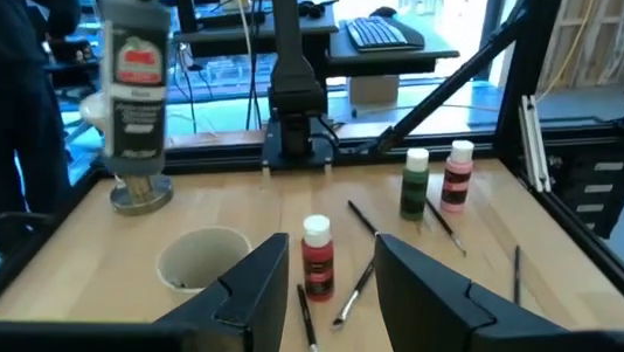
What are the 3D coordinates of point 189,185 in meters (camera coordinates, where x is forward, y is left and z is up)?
(0.638, 0.209, -0.016)

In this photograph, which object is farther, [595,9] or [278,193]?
[595,9]

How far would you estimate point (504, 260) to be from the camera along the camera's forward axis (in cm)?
46.3

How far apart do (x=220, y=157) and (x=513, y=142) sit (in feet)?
1.687

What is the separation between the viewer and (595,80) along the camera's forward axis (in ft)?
10.952

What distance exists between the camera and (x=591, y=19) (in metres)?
3.107

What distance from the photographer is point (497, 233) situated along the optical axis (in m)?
0.505

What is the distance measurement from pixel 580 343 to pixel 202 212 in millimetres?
570

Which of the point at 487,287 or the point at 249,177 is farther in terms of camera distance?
the point at 249,177

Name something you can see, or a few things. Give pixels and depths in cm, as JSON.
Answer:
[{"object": "red bottle", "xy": [317, 256], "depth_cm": 38.2}]

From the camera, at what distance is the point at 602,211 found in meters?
0.714

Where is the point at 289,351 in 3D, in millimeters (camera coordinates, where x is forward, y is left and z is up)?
(367, 23, -173)

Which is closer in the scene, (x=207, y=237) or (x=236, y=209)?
(x=207, y=237)

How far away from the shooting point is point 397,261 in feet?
0.285

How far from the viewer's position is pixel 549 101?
10.194 feet

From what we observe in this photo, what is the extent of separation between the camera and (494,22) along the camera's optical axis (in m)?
3.309

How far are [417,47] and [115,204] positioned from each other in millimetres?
859

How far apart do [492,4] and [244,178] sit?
3387mm
